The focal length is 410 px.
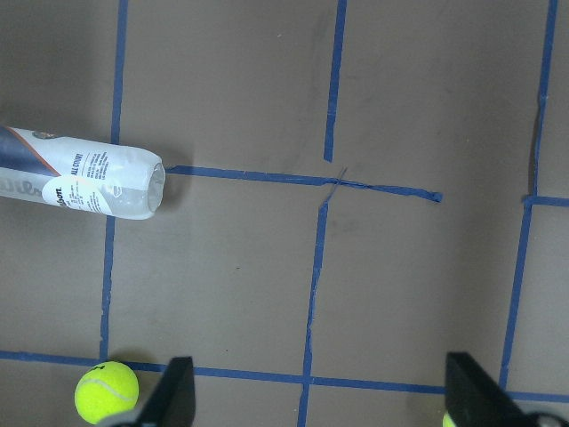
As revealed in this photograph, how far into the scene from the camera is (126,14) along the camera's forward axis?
45.8 cm

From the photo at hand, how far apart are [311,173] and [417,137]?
5.02 inches

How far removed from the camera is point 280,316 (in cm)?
48.5

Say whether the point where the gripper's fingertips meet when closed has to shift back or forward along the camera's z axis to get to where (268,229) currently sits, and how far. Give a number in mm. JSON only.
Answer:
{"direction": "forward", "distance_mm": 317}

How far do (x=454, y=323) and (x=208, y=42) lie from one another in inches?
16.94

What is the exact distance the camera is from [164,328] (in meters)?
0.485

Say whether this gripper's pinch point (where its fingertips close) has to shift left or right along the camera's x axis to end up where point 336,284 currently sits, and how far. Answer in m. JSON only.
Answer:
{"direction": "right", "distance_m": 0.047}

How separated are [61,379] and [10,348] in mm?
71

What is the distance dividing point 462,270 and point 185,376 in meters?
0.422

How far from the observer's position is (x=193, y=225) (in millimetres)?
476

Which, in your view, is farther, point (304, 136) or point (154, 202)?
point (304, 136)

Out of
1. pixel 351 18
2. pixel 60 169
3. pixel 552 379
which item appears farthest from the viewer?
pixel 552 379

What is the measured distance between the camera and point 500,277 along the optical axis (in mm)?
482

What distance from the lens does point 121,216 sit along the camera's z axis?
0.414 metres

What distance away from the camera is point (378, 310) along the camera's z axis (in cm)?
48.5

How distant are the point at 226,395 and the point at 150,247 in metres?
0.197

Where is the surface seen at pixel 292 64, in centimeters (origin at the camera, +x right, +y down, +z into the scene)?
(0.8, -16.9, 46.3)

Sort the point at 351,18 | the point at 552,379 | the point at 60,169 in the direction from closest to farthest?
the point at 60,169, the point at 351,18, the point at 552,379

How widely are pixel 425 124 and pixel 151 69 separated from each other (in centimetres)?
31.5

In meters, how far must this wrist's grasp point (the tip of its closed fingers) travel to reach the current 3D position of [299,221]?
0.320

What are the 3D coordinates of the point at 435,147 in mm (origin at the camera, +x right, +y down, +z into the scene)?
(171, -77, 471)

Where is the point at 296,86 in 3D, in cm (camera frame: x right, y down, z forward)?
(1.2, -14.4, 46.5)

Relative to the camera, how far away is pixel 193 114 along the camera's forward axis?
18.38 inches

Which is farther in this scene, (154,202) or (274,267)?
(274,267)

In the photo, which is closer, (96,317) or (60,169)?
(60,169)

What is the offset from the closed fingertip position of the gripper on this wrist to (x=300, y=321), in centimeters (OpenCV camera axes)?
(0.6, 6.8, 32.5)

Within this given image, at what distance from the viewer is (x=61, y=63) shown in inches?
18.16
